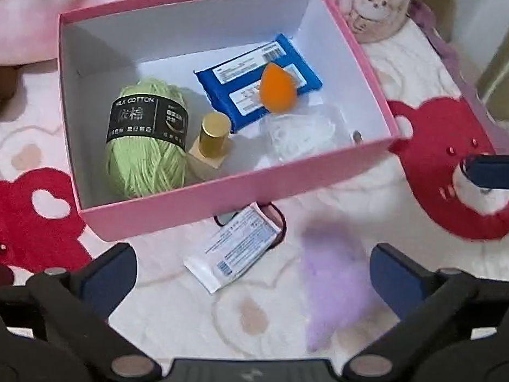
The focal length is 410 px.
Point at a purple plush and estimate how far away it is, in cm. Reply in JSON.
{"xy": [343, 298], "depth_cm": 37.9}
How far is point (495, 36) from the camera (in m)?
0.891
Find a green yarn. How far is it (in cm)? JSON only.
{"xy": [140, 165], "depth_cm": 34.3}
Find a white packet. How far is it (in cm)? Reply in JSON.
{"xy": [237, 246], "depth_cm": 37.8}
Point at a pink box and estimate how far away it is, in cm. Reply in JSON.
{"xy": [174, 35], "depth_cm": 43.8}
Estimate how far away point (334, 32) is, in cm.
42.1
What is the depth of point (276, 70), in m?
0.424
